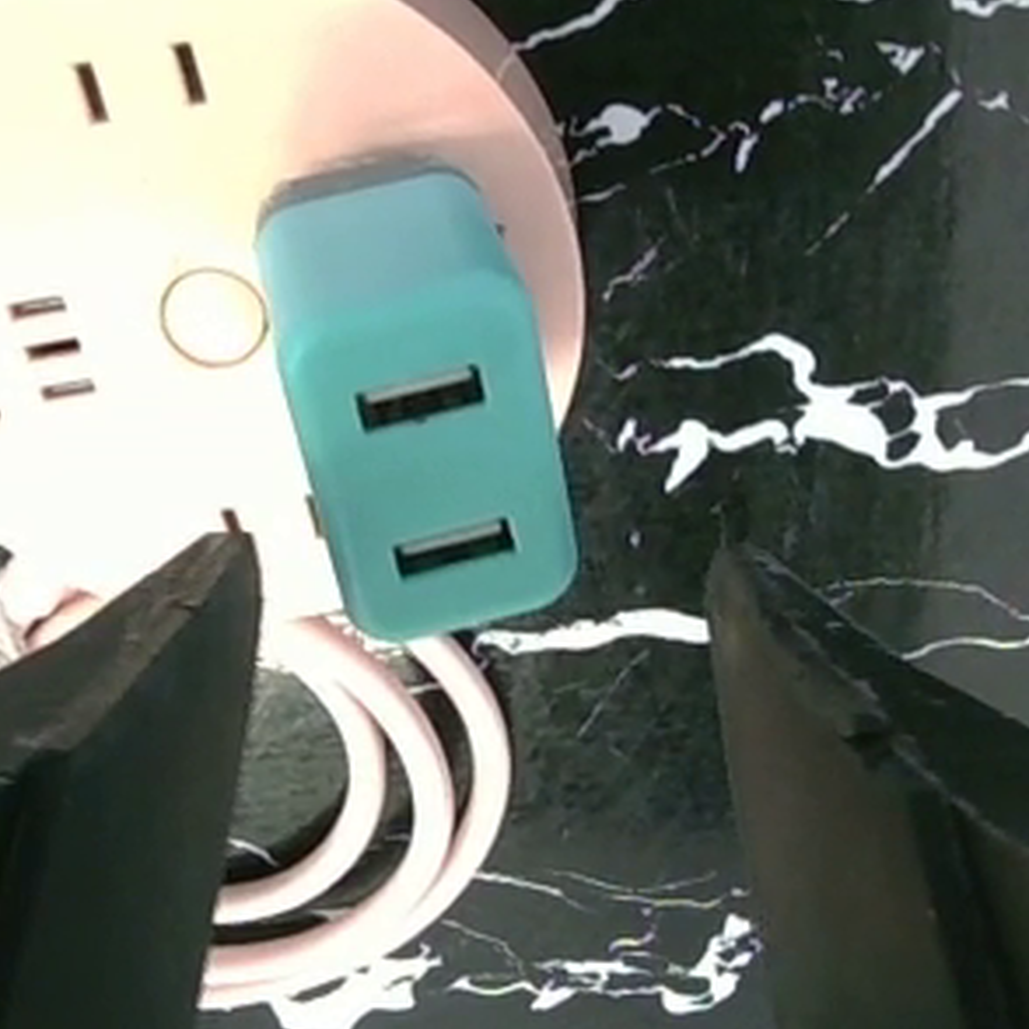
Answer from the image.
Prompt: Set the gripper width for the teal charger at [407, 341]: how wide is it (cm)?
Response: 2.6 centimeters

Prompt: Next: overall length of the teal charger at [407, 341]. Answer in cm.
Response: 5.2 centimeters

